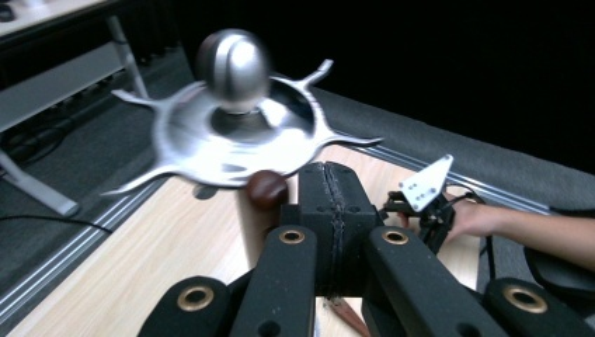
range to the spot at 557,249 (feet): 1.5
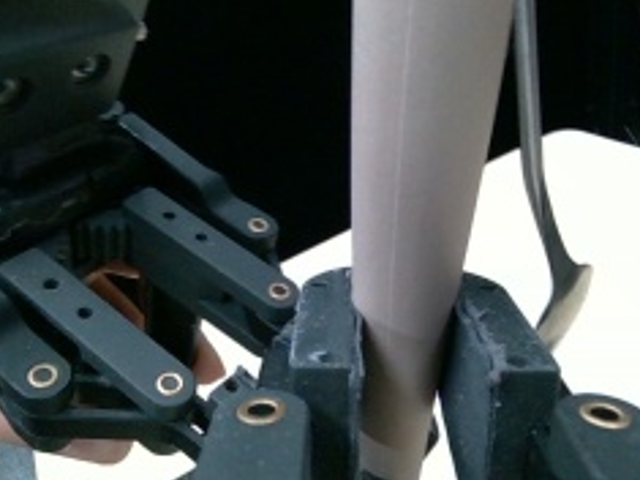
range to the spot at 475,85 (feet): 0.2
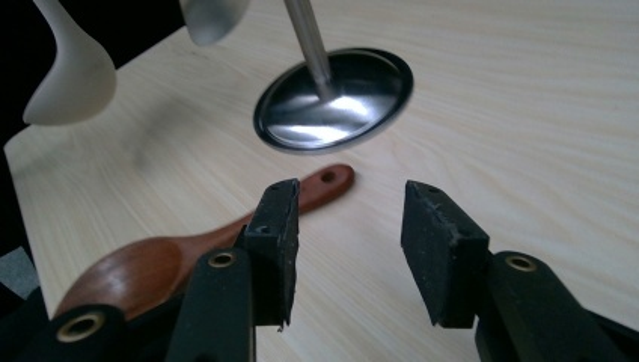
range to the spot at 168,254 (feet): 0.7
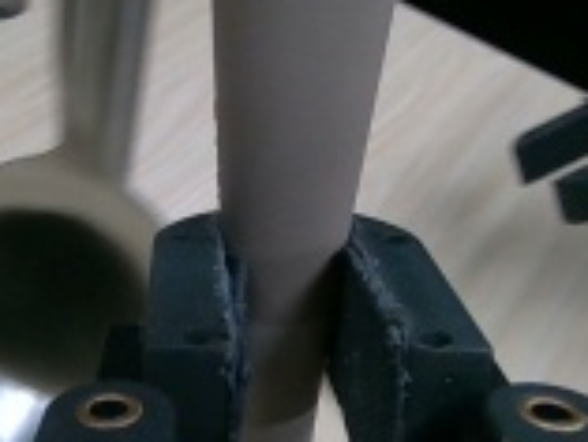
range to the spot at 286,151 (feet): 0.3
